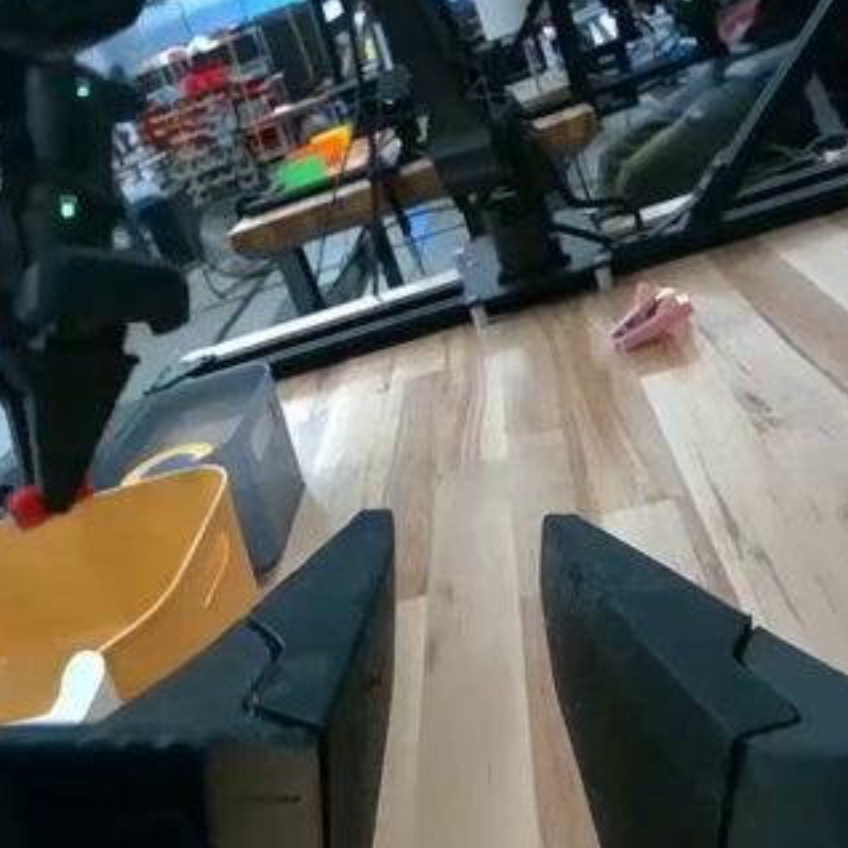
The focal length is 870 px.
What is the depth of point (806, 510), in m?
0.38
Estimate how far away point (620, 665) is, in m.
0.08
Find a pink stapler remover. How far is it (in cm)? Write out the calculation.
Location: (662, 316)
Endpoints: (625, 317), (692, 317)
Size in the image = 692 − 625 = 67 px
Physical size ≈ 4.5 cm
Depth = focal length × physical size / size in the image = 870 × 4.5 / 67 = 58.4 cm
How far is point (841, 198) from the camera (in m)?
0.70
